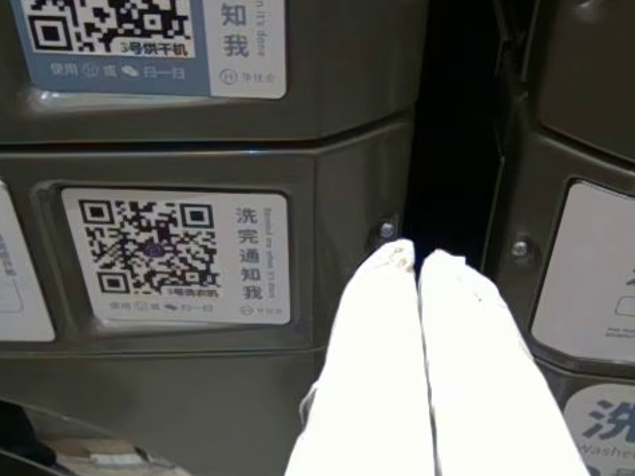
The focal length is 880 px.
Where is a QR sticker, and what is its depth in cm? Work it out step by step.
Location: (175, 253)
Edge pixels: (78, 260), (289, 255)
Apparent size = √((289 - 78)² + (260 - 255)²) = 211 px
Real size ≈ 10.0 cm
Distance from the camera = focal length · real size / apparent size = 880 · 10.0 / 211 = 41.7 cm
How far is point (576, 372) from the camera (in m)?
0.460
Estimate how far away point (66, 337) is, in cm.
45.2
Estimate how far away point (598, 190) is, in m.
0.376
